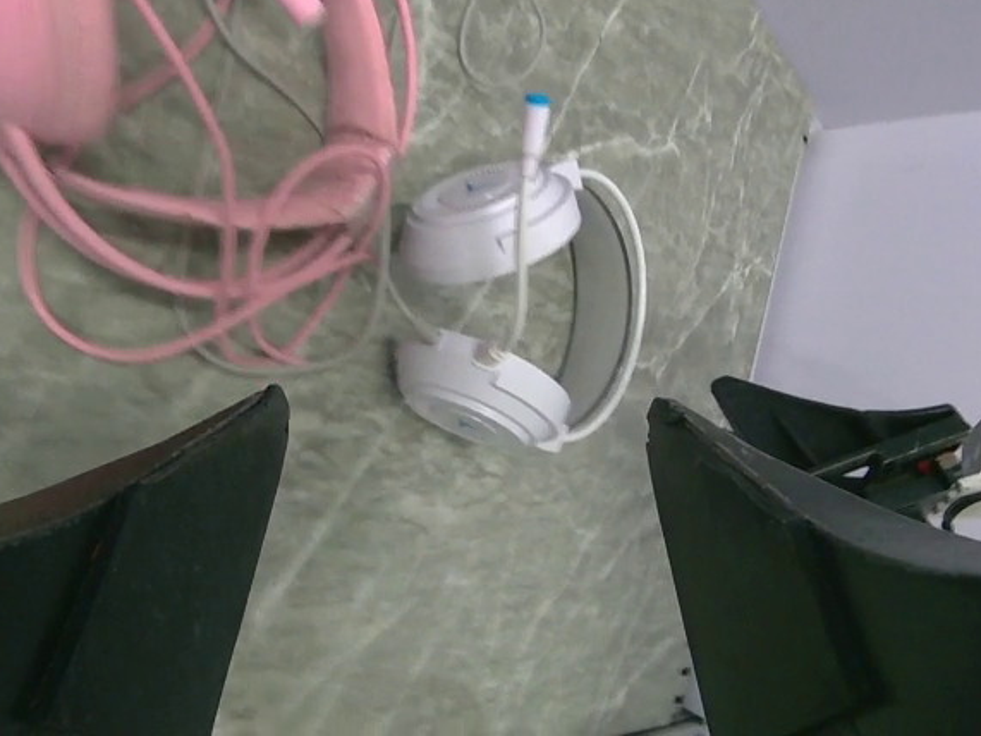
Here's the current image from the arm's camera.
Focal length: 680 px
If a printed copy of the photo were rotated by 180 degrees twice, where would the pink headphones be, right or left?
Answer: left
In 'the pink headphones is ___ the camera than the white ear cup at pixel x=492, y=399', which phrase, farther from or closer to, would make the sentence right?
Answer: closer to
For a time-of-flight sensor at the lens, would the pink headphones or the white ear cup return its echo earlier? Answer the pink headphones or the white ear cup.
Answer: the pink headphones
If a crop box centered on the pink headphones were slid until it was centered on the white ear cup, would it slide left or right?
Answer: right
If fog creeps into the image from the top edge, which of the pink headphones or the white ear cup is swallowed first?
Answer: the pink headphones
